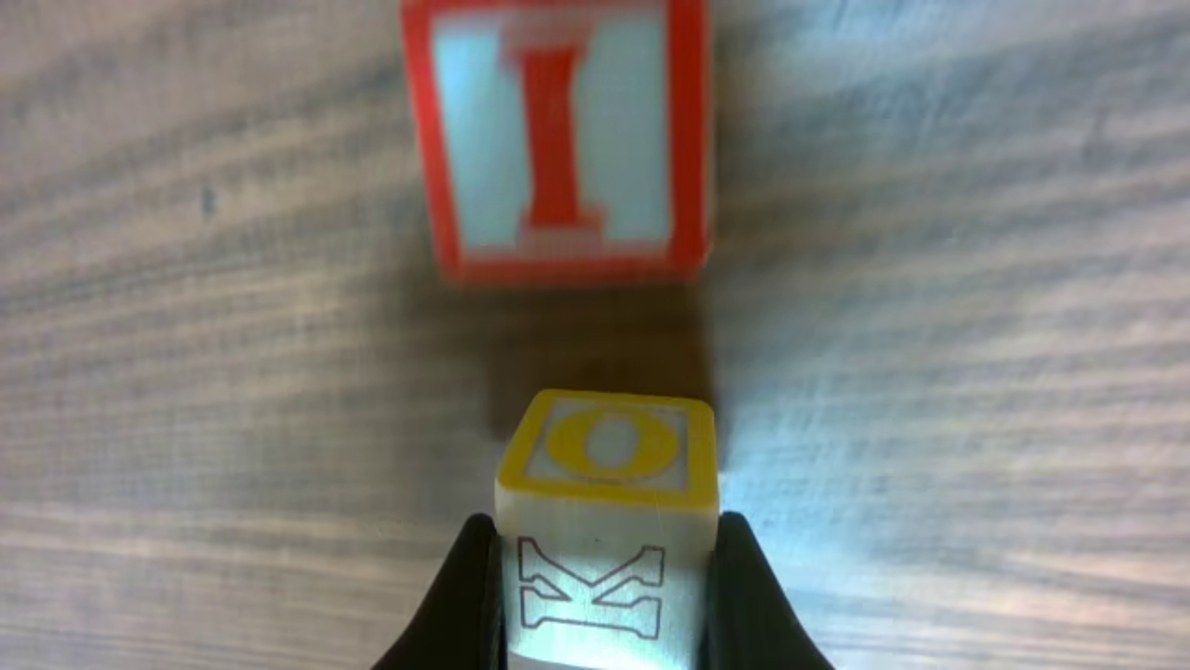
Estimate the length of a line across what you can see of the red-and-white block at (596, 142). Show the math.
Physical size ≈ 2.9 cm
Endpoints: (421, 142), (709, 142)
Apparent size = 709 - 421 = 288 px
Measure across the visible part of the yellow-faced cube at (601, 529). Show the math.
Physical size ≈ 2.7 cm
Endpoints: (498, 528), (715, 532)
Apparent size = sqrt((715 - 498)^2 + (532 - 528)^2) = 217 px
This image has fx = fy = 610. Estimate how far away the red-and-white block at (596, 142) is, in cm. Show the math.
Distance = focal length * physical size / apparent size = 610 * 2.9 / 288 = 6.1 cm
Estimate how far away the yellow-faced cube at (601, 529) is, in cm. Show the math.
Distance = focal length * physical size / apparent size = 610 * 2.7 / 217 = 7.6 cm
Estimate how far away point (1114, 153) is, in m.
0.080
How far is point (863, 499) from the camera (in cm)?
10.6
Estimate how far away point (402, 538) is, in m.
0.124
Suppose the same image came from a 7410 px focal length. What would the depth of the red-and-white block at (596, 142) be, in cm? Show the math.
Distance = focal length * physical size / apparent size = 7410 * 2.9 / 288 = 74.6 cm
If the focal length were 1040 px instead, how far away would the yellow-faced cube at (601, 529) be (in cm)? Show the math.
Distance = focal length * physical size / apparent size = 1040 * 2.7 / 217 = 12.9 cm
